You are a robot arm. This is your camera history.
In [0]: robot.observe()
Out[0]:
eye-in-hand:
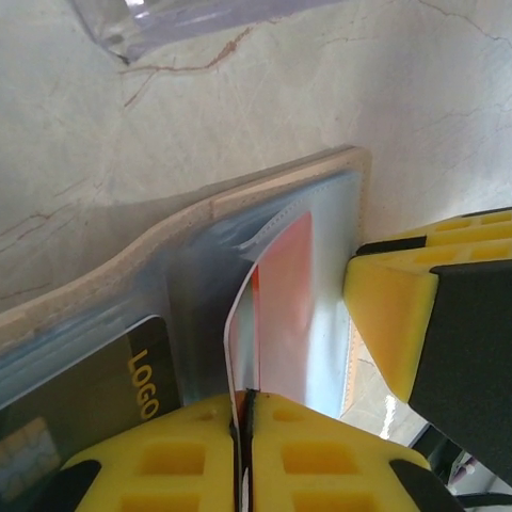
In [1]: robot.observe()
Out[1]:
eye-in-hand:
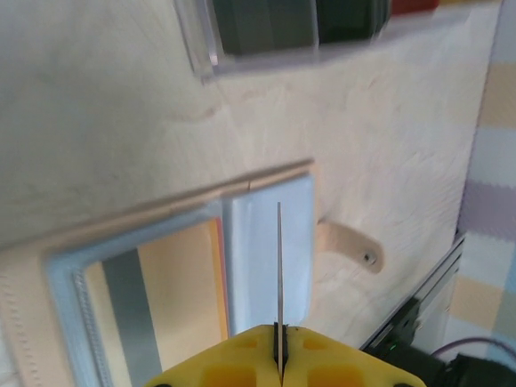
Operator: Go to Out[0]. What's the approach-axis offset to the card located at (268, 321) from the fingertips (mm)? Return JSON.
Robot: {"result_mm": 22}
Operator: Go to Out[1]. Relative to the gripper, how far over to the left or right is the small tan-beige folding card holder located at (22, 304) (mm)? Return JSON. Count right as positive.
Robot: {"right_mm": -80}
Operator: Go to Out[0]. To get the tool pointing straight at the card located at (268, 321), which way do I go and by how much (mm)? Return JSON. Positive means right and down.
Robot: {"right_mm": 6, "down_mm": -10}
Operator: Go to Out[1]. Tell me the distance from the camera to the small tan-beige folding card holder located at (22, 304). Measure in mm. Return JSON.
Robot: {"result_mm": 107}
